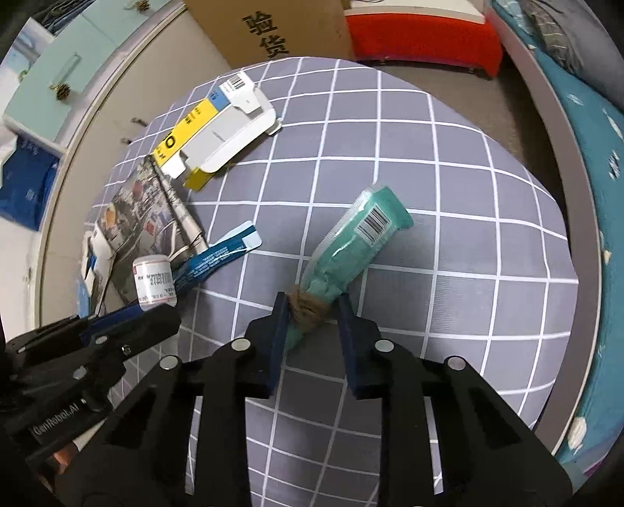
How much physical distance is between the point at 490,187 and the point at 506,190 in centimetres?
1.2

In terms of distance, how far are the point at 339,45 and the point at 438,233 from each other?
912 millimetres

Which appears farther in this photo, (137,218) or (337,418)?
(137,218)

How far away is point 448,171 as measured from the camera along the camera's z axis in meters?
0.13

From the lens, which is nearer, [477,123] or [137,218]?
[137,218]

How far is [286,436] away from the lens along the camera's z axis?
0.378 feet

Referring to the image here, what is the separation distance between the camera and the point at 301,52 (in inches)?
27.21

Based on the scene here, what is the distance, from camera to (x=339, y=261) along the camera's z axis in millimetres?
119

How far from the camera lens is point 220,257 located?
0.485ft

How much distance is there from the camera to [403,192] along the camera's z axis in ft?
0.43

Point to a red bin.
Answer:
(424, 39)

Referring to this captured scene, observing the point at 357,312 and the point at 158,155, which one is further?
the point at 158,155

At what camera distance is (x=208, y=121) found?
0.467 feet

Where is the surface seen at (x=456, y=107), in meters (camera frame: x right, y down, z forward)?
(0.662, -0.618, 0.850)

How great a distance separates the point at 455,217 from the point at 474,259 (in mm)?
26

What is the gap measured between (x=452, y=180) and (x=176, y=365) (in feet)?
0.53

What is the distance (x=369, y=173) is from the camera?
141 mm

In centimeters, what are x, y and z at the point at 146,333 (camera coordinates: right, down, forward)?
(-8.0, 4.4, 8.8)
